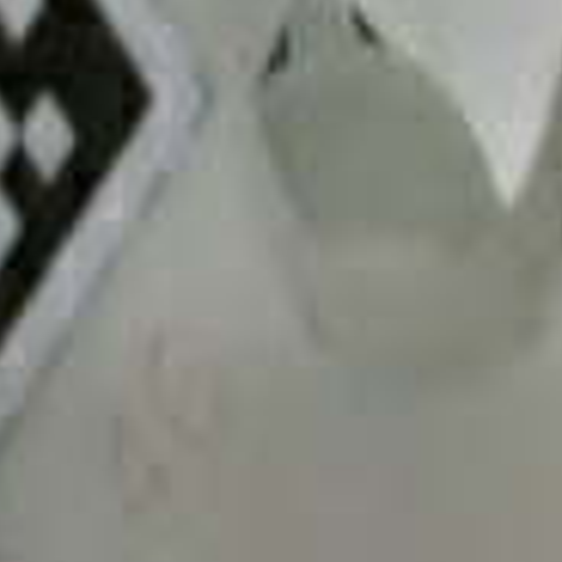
The camera sees the surface at (51, 100) at a depth of 6.1 cm.
The surface at (516, 88) has a depth from the camera of 17.8 cm.
From the viewpoint of this photo, the surface at (143, 424) is 6.6 cm away.
The estimated depth of the surface at (198, 167) from the camera is 6.2 cm.
The surface at (332, 412) appears at a camera distance of 6.5 cm.
